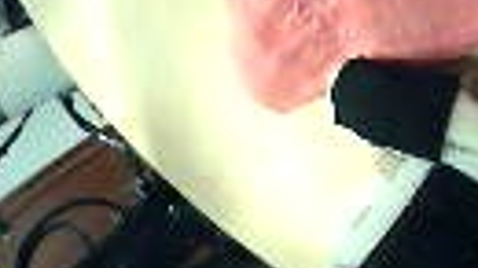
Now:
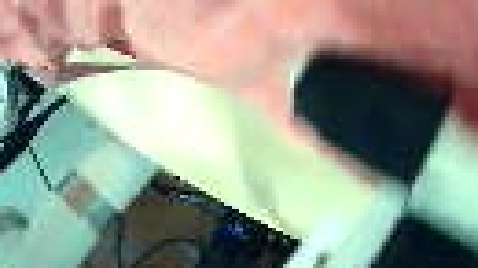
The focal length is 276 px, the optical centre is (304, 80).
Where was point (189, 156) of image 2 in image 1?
[66, 21]
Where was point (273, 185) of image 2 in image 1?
[129, 48]
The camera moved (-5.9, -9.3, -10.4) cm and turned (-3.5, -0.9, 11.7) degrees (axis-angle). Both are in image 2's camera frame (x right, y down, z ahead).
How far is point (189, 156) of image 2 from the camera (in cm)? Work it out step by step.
Match in image 1: (66, 21)
Lens distortion: too large to triangulate
Depth ≈ 26.3 cm
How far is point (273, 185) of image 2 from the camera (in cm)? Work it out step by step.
Match in image 1: (129, 48)
Lens distortion: too large to triangulate
Depth ≈ 22.3 cm
